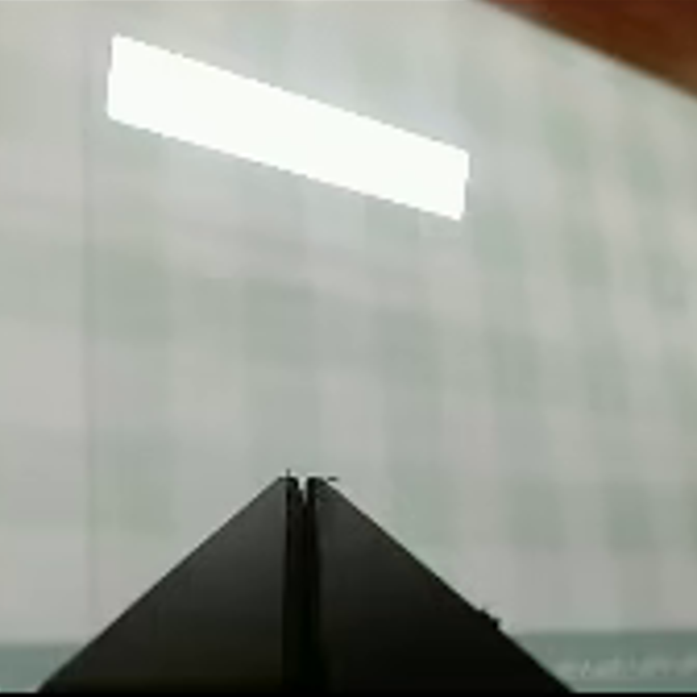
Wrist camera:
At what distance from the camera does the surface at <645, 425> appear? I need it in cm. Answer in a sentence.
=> The camera's distance to the surface at <645, 425> comes out to 60.0 centimeters.
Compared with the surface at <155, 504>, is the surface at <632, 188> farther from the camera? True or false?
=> True.
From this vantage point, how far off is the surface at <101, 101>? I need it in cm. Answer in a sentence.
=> The surface at <101, 101> has a depth from the camera of 43.5 centimeters.
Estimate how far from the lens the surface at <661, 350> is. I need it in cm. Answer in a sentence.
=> Measured from the camera, the surface at <661, 350> is 63.1 centimeters away.
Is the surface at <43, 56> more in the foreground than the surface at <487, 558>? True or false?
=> True.
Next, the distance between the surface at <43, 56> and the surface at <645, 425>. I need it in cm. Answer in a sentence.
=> The distance from the surface at <43, 56> to the surface at <645, 425> is 39.3 centimeters.
